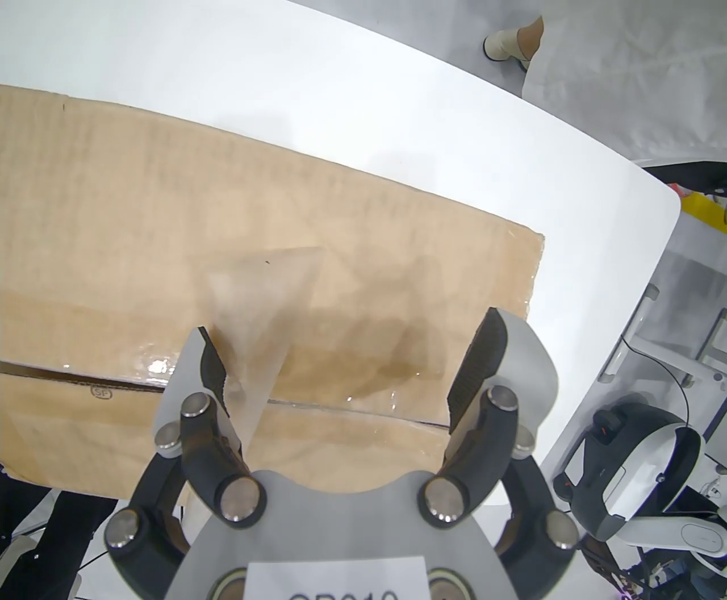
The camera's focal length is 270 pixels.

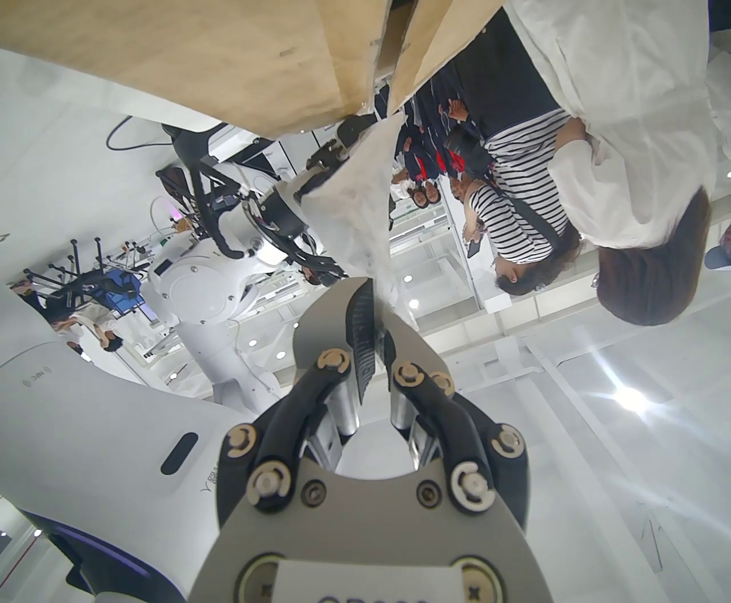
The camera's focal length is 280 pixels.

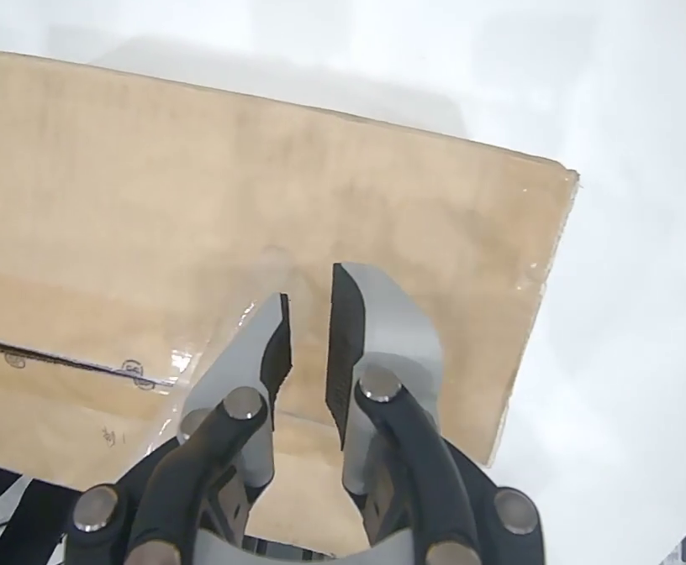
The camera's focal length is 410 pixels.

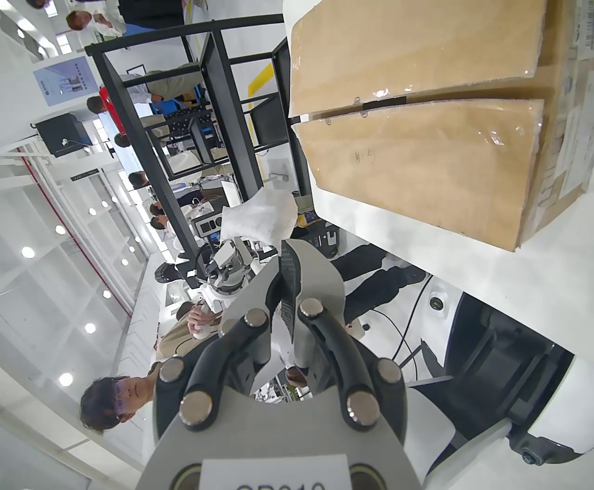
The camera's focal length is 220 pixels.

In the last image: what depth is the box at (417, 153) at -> about 212 mm
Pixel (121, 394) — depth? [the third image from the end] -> about 410 mm
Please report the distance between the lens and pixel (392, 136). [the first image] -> about 280 mm
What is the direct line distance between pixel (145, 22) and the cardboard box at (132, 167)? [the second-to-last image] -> about 208 mm
